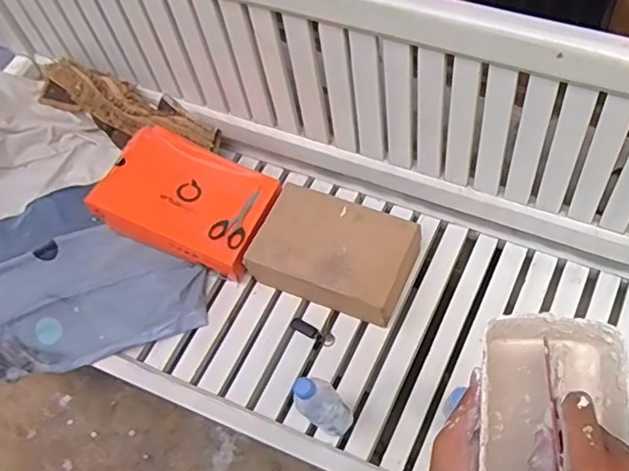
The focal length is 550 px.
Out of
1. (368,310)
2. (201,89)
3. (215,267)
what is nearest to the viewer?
(368,310)

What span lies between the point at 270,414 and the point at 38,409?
955 mm

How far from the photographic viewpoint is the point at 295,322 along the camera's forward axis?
1183 mm

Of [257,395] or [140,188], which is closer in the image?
[257,395]

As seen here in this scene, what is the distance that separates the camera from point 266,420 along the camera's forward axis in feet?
3.558

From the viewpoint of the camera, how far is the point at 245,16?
1.113 m

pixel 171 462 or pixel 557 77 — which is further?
pixel 171 462

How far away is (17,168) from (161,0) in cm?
60.2

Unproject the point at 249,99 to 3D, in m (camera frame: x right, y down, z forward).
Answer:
(-0.133, -0.294, 1.309)

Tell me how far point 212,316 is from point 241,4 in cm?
62.0

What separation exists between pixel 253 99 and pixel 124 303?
1.728 feet

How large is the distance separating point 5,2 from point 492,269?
1.372 meters

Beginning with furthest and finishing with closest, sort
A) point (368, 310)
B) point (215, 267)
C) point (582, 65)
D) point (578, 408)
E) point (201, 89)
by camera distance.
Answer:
point (201, 89), point (215, 267), point (368, 310), point (582, 65), point (578, 408)

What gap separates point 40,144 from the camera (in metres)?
1.501

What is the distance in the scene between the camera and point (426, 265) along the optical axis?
1.183 metres

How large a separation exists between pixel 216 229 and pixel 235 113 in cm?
31.0

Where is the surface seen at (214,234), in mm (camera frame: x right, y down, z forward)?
(-198, 5, 1197)

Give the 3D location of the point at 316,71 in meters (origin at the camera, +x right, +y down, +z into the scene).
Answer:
(0.013, -0.311, 1.116)

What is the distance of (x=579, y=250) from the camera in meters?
1.104

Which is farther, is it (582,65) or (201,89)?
(201,89)

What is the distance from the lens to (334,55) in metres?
1.061

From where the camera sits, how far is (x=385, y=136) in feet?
3.723

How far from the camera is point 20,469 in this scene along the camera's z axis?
162.8 cm
